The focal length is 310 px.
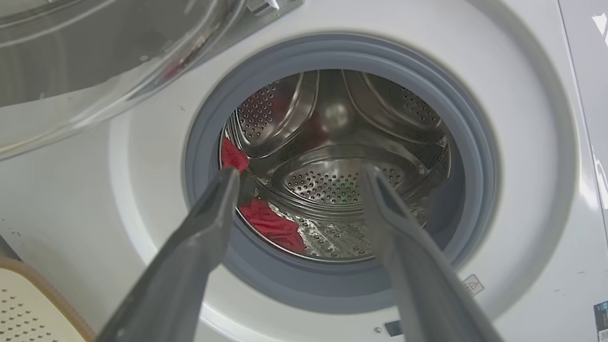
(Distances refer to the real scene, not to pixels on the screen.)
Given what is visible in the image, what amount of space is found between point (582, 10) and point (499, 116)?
0.339 feet

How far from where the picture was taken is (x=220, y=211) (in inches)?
3.58

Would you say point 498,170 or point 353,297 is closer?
point 498,170

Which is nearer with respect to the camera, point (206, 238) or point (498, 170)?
point (206, 238)

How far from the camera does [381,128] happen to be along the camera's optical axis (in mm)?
696

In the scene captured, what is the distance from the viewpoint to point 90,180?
0.364 m

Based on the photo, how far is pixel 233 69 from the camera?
31.2cm

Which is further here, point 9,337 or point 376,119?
point 376,119

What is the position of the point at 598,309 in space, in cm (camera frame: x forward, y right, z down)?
(34.5, 33.6, 15.9)

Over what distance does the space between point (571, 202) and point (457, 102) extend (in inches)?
6.00

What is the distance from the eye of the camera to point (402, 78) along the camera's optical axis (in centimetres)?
29.2

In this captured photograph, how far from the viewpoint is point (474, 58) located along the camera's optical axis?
0.906 ft

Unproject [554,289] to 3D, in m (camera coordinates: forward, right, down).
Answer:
(0.340, 0.276, 0.132)

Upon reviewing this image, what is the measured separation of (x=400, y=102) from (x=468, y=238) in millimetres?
378

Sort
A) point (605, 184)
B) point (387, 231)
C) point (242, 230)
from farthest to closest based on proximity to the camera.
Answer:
point (242, 230) → point (605, 184) → point (387, 231)

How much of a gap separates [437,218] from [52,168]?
0.476m

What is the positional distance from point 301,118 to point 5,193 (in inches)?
20.53

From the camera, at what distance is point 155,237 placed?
0.409 meters

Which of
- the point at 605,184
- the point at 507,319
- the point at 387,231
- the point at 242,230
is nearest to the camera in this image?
the point at 387,231

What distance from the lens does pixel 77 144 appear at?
1.135 feet

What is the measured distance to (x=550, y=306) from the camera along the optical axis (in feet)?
1.146

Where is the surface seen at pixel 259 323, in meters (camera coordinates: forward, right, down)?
(0.445, -0.064, 0.216)

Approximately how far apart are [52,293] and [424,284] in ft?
1.515
